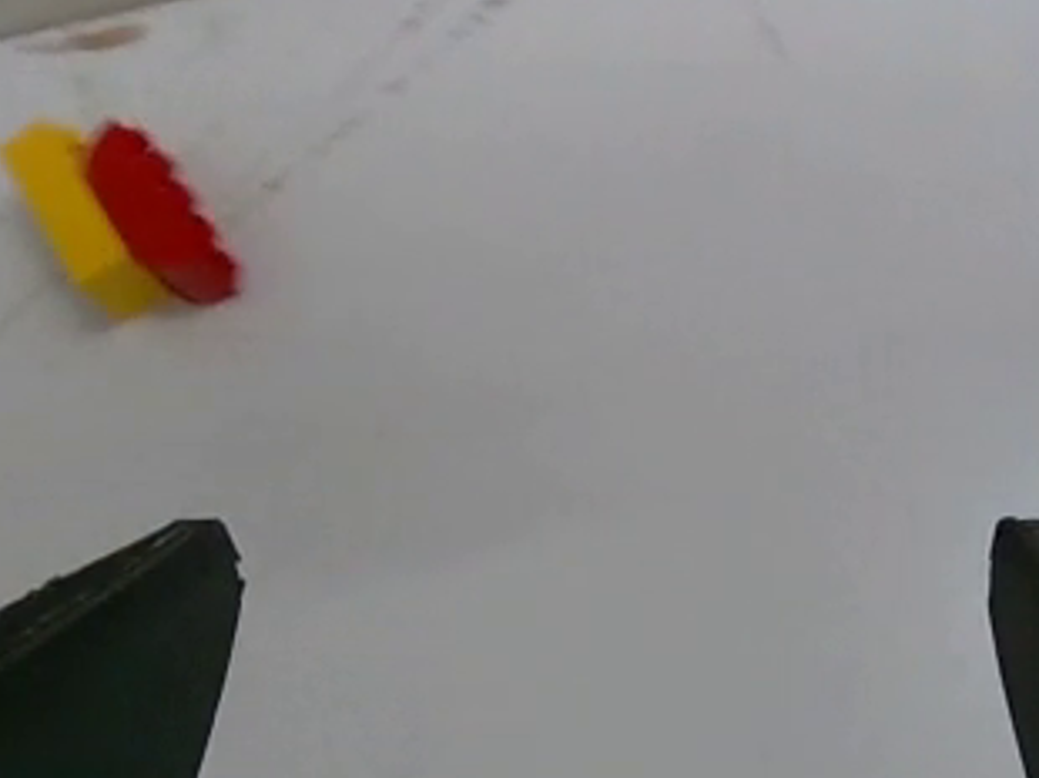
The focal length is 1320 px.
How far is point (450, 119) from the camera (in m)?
0.445
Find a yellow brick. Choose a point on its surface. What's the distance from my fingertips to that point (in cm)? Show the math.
Where the fingertips would meet: pixel (601, 547), depth ~ 14.9 cm
Yellow brick: pixel (45, 159), depth ~ 42.5 cm
Forward = object depth - fingertip depth = 42.5 - 14.9 = 27.6 cm
Right of the fingertips ~ -19.2 cm
Down from the fingertips ~ -9.6 cm
Distance = sqrt(forward**2 + right**2 + down**2) = sqrt(27.6**2 + (-19.2)**2 + (-9.6)**2) = 35.0 cm
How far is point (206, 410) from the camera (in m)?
0.424
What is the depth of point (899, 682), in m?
0.369
